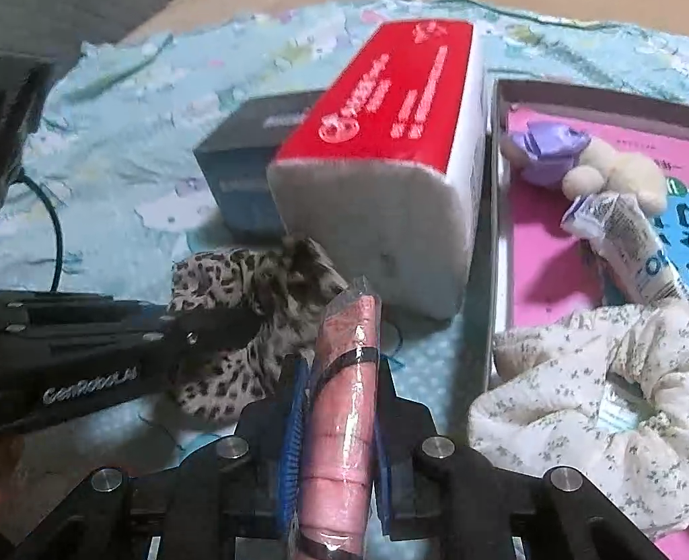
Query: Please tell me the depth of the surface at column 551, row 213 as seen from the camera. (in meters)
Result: 0.208 m, roughly.
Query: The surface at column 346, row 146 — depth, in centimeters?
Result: I'd say 14.5 cm.
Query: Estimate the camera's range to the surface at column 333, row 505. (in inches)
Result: I'd estimate 3.2 in.
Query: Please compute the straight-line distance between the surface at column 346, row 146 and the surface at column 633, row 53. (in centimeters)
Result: Roughly 41.0 cm in a straight line.
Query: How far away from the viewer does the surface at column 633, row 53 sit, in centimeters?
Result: Approximately 32.1 cm.
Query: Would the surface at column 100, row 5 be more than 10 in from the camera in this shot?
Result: Yep.
